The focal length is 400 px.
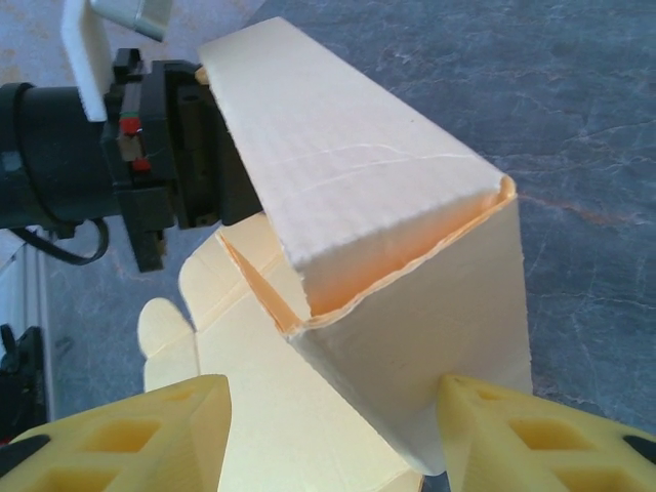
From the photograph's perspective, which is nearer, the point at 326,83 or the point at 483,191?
the point at 483,191

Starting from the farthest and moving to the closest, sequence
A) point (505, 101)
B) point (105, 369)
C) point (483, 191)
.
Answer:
1. point (105, 369)
2. point (505, 101)
3. point (483, 191)

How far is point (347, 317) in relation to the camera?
2.65 inches

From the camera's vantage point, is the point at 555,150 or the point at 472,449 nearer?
the point at 472,449

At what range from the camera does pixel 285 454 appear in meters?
0.196

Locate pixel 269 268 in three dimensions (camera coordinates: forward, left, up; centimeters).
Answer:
(24.5, 3.9, -1.6)

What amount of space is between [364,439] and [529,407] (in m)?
0.119

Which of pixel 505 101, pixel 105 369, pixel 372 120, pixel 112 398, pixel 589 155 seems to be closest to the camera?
pixel 372 120

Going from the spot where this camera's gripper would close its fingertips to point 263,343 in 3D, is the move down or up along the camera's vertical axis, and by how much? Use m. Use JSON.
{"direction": "down", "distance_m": 0.023}

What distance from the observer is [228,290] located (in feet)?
0.836

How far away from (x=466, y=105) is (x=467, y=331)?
0.821 feet

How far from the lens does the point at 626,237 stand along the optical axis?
205 millimetres

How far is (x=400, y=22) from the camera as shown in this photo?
0.370 metres

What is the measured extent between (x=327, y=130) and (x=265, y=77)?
4.4 centimetres

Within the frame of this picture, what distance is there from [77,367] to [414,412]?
451mm

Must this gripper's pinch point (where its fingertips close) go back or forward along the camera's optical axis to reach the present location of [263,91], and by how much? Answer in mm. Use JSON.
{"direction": "forward", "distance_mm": 19}

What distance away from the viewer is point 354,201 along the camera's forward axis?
6.9cm

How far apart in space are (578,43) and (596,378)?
215 mm

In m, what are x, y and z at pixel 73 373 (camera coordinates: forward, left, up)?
(0.423, 0.276, -0.140)

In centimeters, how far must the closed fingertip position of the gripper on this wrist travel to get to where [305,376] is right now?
11.9

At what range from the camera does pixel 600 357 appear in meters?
0.191

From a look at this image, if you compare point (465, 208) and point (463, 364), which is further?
point (463, 364)

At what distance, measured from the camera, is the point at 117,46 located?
0.540 meters

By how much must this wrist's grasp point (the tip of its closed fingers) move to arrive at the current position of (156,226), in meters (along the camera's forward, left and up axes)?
(0.061, 0.069, 0.042)

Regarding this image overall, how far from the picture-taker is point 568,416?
0.070 metres

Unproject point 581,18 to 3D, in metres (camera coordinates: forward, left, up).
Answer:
(0.271, -0.170, 0.153)
